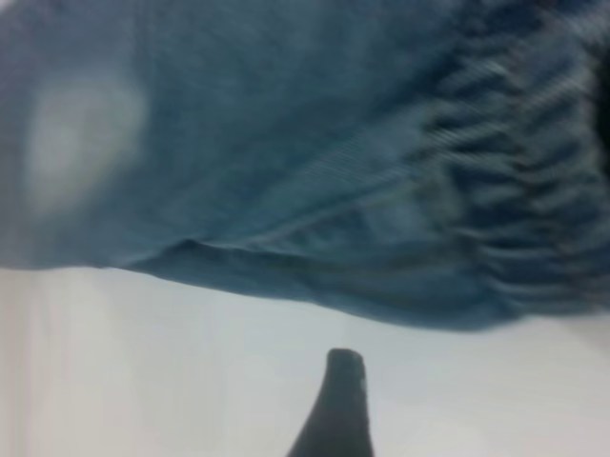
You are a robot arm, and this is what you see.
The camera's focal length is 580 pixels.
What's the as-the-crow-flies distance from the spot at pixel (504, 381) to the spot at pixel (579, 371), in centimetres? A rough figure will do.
Approximately 3 cm
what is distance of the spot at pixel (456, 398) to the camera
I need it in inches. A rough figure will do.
Approximately 10 in
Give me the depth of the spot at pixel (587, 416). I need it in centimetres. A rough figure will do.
Approximately 21 cm
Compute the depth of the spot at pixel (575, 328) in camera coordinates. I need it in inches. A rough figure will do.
Approximately 8 in
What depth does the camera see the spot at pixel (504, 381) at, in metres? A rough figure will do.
Approximately 0.23 m
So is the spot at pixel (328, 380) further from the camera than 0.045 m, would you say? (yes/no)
Yes
